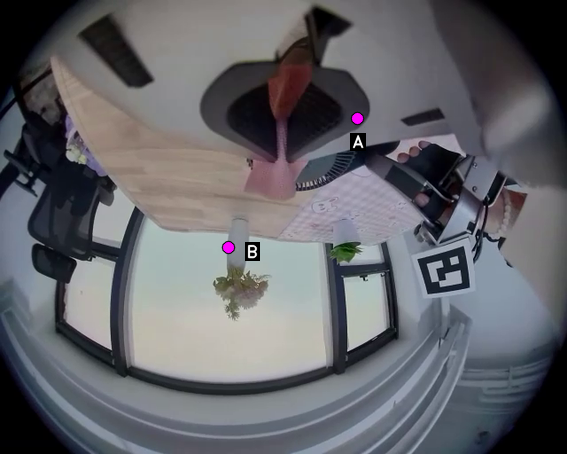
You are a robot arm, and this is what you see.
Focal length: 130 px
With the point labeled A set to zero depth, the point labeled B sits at 38.2 cm.
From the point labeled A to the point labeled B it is 45.3 cm.
